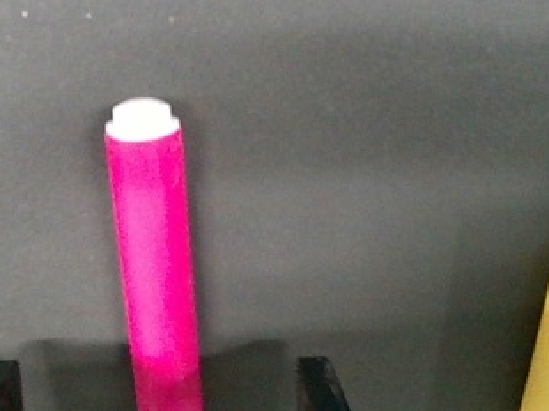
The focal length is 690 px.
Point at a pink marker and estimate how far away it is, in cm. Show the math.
Pixel: (156, 294)
Edges: (127, 341), (198, 335)
Apparent span = √((198 − 127)² + (341 − 335)²) = 71 px
Actual span ≈ 1.6 cm
Depth = focal length × actual span ÷ apparent span = 690 × 1.6 ÷ 71 = 15.5 cm
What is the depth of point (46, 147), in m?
0.15
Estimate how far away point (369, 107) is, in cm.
15.2
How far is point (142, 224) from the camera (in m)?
0.15
